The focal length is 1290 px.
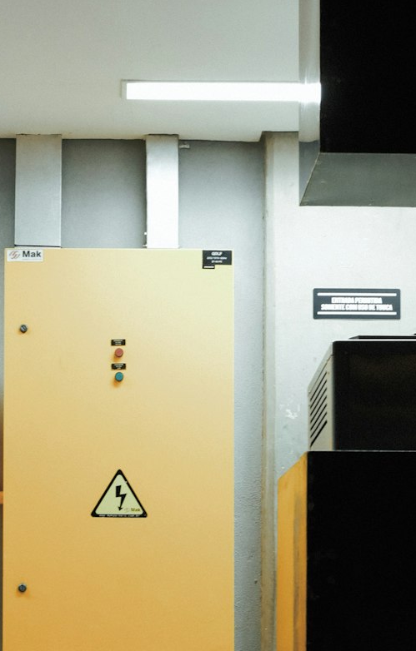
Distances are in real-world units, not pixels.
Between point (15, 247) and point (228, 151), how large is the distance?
906mm

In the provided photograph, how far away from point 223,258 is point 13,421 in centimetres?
95

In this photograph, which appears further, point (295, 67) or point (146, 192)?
point (146, 192)

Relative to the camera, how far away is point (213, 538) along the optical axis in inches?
178

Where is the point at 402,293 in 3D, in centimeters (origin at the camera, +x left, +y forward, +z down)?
(-71, 481, -12)

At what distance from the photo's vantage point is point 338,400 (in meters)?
3.06

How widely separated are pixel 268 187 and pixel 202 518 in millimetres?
1272

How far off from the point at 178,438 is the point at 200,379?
222mm

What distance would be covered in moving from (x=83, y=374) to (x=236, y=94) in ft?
3.61

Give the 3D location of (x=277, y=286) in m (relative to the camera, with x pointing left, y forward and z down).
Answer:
(-0.25, 4.78, -0.14)

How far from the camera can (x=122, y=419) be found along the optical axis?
14.8 feet

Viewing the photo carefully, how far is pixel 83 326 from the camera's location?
4537 millimetres

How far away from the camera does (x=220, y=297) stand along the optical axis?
180 inches

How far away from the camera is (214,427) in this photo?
14.9ft

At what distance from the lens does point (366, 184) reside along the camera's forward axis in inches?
129

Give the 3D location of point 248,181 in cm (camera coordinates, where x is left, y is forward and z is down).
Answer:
(-16, 494, -55)

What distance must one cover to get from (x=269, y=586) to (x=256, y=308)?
1036 mm

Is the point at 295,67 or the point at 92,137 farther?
the point at 92,137

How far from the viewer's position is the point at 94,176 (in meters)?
4.91

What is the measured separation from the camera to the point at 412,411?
10.1ft
